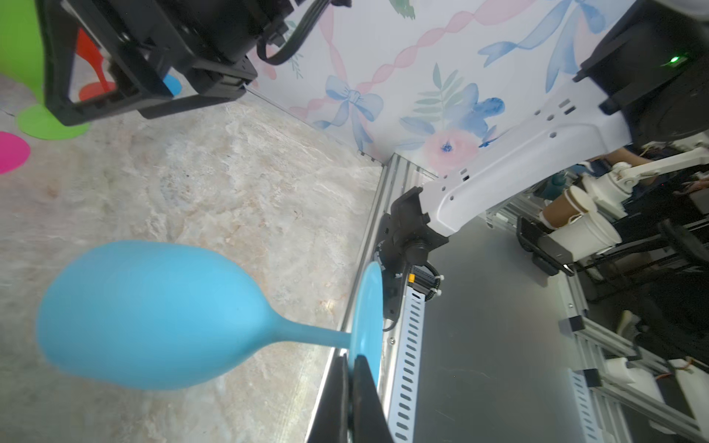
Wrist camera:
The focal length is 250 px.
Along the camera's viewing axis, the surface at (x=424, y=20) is 17.8 inches out.
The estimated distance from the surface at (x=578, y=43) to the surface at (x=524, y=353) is 20.5 inches.
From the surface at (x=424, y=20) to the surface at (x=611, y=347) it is 30.1 inches.
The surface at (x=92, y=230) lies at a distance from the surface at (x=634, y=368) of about 39.9 inches.
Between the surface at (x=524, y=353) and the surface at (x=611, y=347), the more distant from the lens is the surface at (x=611, y=347).
